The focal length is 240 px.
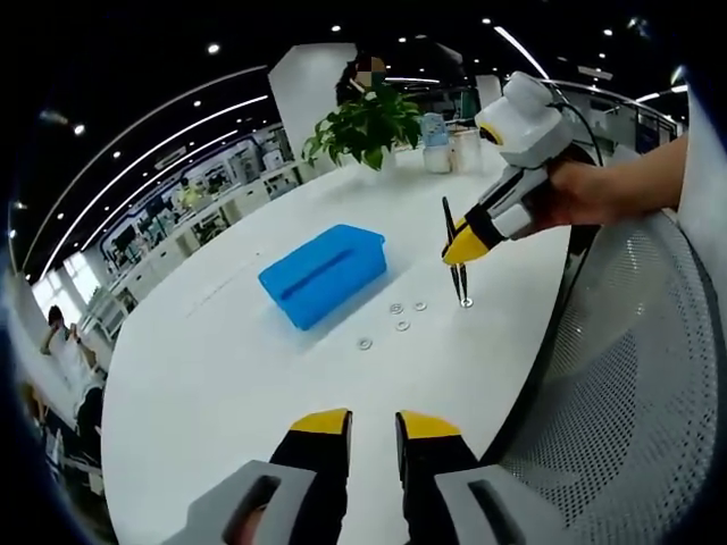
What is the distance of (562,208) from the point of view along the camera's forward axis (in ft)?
0.54

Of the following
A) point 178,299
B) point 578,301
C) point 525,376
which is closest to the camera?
point 525,376

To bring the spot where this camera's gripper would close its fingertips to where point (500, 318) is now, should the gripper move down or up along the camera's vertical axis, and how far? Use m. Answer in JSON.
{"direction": "up", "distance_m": 0.030}

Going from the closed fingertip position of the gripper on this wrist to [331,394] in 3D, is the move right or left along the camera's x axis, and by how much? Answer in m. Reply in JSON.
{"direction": "left", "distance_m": 0.050}

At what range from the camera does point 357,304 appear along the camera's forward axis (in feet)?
1.03

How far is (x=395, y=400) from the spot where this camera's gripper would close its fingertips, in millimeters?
98

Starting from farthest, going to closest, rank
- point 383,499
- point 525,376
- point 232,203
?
point 232,203
point 525,376
point 383,499

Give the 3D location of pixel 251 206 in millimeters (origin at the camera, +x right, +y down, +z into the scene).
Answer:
(-1342, -930, 2190)

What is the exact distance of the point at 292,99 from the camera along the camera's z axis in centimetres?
225.1

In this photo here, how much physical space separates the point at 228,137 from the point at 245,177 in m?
2.50

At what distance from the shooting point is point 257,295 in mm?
397

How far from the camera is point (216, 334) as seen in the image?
0.34 metres

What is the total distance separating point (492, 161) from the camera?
0.73 m

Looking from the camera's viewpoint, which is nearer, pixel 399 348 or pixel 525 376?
pixel 525 376

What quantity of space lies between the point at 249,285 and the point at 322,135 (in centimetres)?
52.1

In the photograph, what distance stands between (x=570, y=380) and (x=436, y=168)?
0.71 metres

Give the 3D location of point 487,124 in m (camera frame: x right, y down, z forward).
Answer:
(0.094, -0.144, 0.151)

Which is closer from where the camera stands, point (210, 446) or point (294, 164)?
point (210, 446)

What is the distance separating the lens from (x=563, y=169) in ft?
0.43

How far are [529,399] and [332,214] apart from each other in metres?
0.59

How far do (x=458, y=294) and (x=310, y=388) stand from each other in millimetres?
198

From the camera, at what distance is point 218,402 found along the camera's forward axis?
236 millimetres

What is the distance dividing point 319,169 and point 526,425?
328.7 centimetres

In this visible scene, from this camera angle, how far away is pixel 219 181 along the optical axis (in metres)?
3.78

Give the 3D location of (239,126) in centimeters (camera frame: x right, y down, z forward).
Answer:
(-286.4, -345.3, 345.7)

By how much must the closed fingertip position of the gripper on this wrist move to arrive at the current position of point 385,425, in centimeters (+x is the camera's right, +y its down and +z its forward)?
(0.4, 5.7, 7.2)

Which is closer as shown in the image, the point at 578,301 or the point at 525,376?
the point at 525,376
